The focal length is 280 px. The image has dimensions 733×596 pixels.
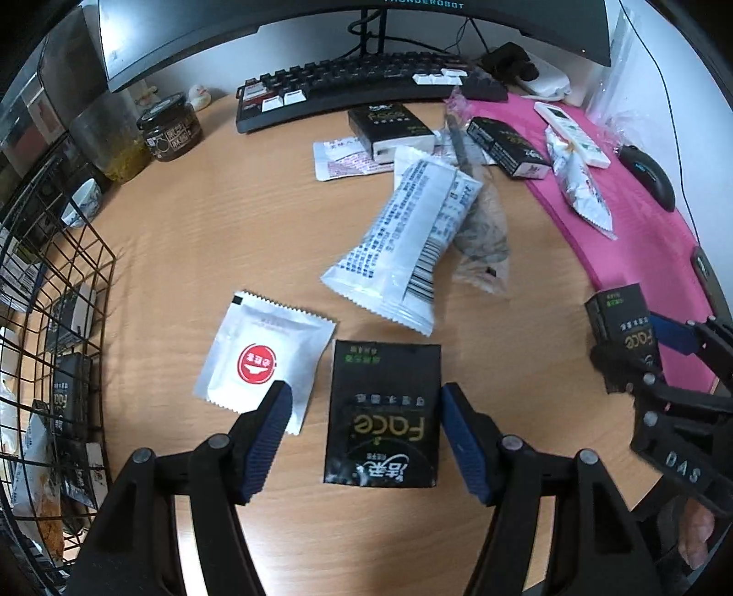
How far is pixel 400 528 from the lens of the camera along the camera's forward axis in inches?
4.13

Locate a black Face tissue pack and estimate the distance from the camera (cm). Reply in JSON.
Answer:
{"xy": [382, 415], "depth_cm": 10.7}

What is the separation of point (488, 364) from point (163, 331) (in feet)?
0.641

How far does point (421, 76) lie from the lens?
22.5cm

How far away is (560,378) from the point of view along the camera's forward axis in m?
0.128

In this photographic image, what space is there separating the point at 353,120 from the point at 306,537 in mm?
272

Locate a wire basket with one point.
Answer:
[60,330]

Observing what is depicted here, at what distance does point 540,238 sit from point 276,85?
30.7 cm

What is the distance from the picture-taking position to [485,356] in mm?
137

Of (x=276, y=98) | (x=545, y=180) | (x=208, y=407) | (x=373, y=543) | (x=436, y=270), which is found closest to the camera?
(x=373, y=543)

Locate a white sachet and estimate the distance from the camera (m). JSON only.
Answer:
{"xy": [263, 355], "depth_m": 0.137}

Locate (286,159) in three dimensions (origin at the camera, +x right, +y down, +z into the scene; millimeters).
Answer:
(-64, -128, 206)

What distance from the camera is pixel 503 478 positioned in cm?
6.2

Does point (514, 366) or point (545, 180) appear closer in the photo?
point (514, 366)

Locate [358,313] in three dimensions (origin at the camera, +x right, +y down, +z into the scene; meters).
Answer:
(-0.003, 0.001, 0.149)

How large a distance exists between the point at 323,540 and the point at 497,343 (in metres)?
0.136

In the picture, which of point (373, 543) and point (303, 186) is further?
point (303, 186)

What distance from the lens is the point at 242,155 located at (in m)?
0.216

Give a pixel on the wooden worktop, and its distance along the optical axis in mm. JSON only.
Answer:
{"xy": [206, 256], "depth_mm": 170}

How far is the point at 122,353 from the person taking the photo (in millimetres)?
144

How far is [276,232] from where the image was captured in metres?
0.173
